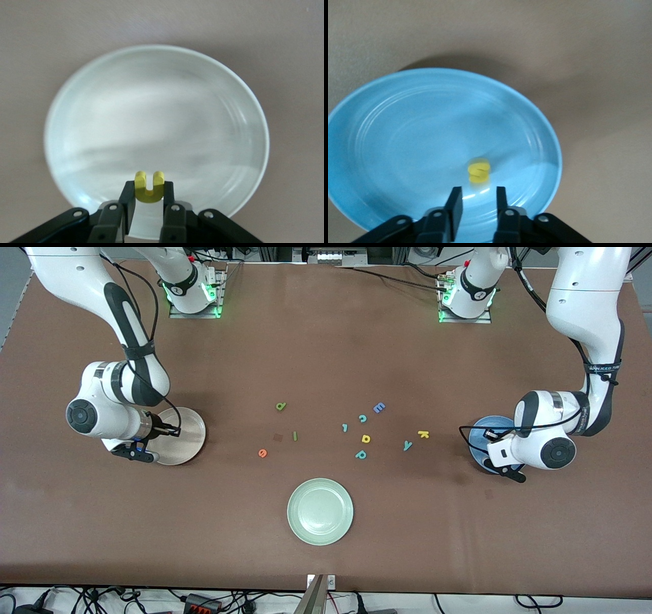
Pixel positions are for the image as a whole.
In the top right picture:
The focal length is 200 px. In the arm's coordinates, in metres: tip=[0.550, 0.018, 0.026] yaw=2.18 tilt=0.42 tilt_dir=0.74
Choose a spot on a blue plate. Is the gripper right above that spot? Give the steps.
Blue plate: pixel (389, 127)
Going straight down, the gripper lands at: (479, 177)
Error right in the image ≈ -0.070 m
Error up in the image ≈ 0.056 m
Image right, in the arm's axes = (cos(yaw), sin(yaw)) = (cos(2.18), sin(2.18)) = (-0.572, 0.820)
Image up, in the arm's axes = (-sin(yaw), cos(yaw)) = (-0.820, -0.572)
Move = error right × image right + error up × image up = -0.070 × (-0.572, 0.820) + 0.056 × (-0.820, -0.572) = (-0.006, -0.089) m
Target = tip + move = (0.550, 0.018) + (-0.006, -0.089) = (0.544, -0.071) m
Length of the move = √((-0.006)² + (-0.089)²) = 0.089 m
Lined up (within 0.02 m)? 0.089 ≥ 0.02, so no
